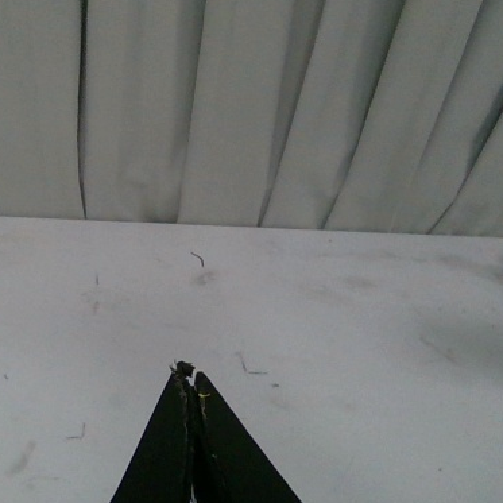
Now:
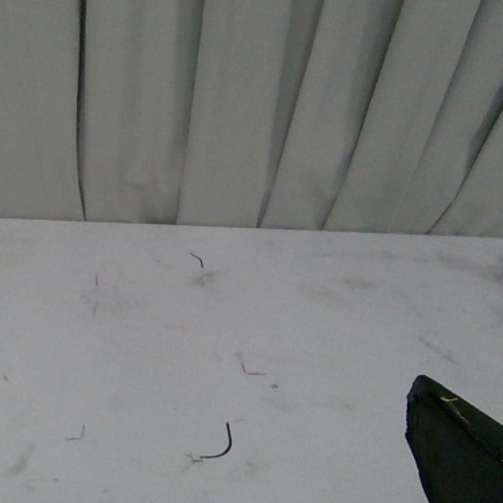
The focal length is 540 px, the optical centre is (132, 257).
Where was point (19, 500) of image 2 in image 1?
[20, 499]
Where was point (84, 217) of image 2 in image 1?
[84, 216]
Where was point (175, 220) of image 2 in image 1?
[176, 219]
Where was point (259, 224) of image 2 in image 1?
[260, 223]
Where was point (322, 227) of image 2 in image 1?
[323, 226]
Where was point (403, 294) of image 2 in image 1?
[404, 294]
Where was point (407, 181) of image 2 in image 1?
[408, 181]
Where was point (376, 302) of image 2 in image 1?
[377, 302]
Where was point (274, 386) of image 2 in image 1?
[275, 385]
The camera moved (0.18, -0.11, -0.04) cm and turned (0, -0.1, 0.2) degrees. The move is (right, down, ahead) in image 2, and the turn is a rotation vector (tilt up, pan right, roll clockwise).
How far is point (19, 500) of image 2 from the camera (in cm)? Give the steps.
Same point in image 1: (20, 499)
Lens distortion: small
Without the rotation = (20, 499) rotated by (0, 0.1, -0.2) degrees = (22, 499)
Disparity in x = 22 − 19 = 3 px, too small to triangulate
Depth ≈ 35.8 cm
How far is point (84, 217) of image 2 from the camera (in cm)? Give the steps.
Same point in image 1: (84, 216)
Lens distortion: small
Without the rotation = (84, 216) rotated by (0, 0.1, -0.2) degrees = (85, 216)
Disparity in x = 85 − 84 = 1 px, too small to triangulate
Depth ≈ 70.1 cm
